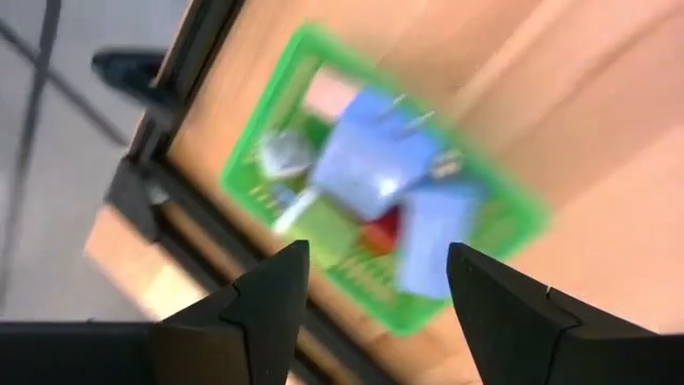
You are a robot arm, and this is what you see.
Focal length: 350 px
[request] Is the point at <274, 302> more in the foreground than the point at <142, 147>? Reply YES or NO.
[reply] YES
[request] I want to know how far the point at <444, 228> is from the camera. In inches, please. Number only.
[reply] 6.1
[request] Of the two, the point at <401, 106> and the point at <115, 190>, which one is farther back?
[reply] point at <115, 190>
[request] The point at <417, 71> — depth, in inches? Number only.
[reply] 8.2
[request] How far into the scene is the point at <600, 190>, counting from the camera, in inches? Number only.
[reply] 7.7
